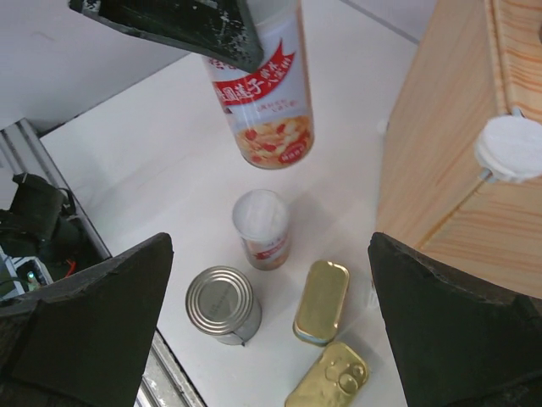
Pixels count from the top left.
Q1. Moving the white lid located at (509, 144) which way, left or right, would make it less off-centre in the picture?
A1. left

Q2. If this photo were printed across a two-page spread, which page would the white lid be on, right or left?
A2. right

